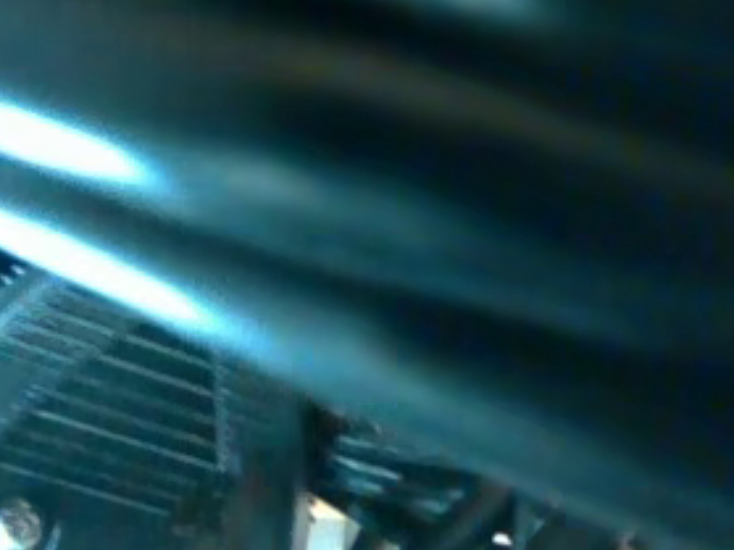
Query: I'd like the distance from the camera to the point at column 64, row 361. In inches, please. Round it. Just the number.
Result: 4
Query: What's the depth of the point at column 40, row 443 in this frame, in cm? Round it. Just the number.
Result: 10
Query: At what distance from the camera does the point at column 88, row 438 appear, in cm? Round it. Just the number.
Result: 10
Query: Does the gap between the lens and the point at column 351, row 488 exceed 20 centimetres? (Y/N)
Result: N
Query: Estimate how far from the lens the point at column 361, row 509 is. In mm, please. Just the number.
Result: 118
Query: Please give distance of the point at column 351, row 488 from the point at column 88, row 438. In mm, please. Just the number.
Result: 35
